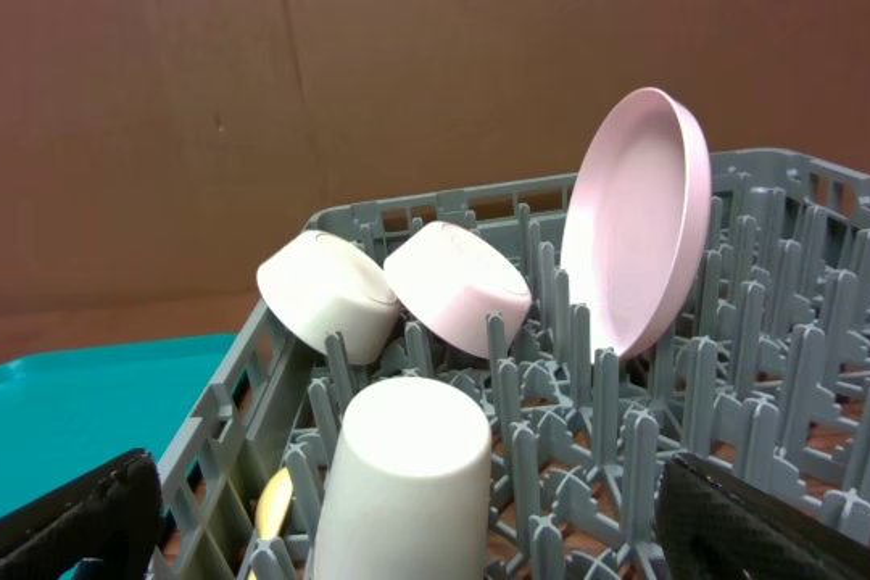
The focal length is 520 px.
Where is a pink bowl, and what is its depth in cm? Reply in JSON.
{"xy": [640, 202], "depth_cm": 37.1}
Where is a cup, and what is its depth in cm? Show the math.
Pixel: (403, 516)
Opposite edges: (328, 477), (489, 482)
Apparent size = sqrt((489 - 328)^2 + (482 - 477)^2) = 161 px
Real size ≈ 6.1 cm
Distance = focal length * real size / apparent size = 520 * 6.1 / 161 = 19.7 cm
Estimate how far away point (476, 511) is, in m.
0.193
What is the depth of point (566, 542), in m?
0.278
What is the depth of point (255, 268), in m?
0.651
